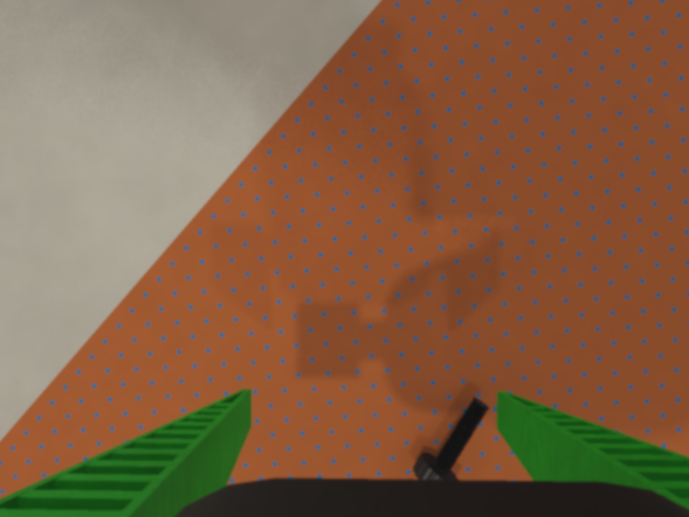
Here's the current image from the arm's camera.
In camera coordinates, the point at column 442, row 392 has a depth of 169 mm.
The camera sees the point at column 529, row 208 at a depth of 168 mm.
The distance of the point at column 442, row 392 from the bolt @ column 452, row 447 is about 23 mm.
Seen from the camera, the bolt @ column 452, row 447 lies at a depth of 157 mm.
